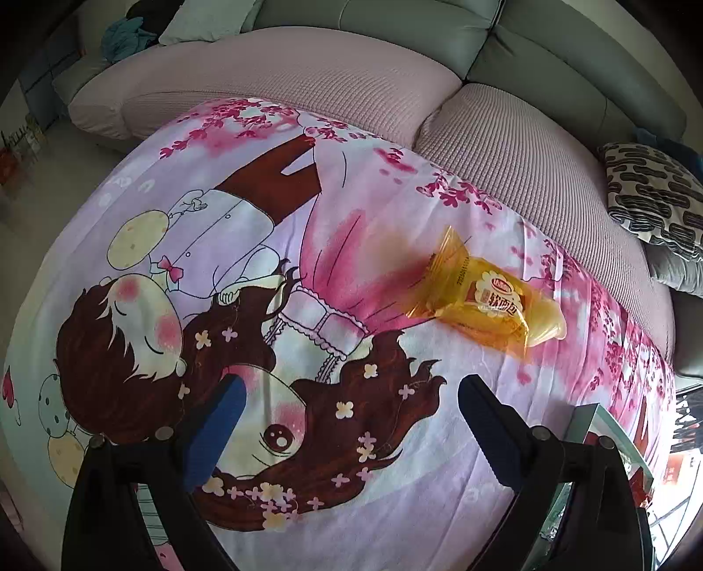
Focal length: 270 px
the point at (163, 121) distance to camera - 35.2cm
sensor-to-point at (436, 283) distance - 18.3cm
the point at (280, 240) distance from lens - 19.5cm
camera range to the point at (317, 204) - 21.2cm
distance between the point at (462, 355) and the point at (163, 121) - 63.5cm
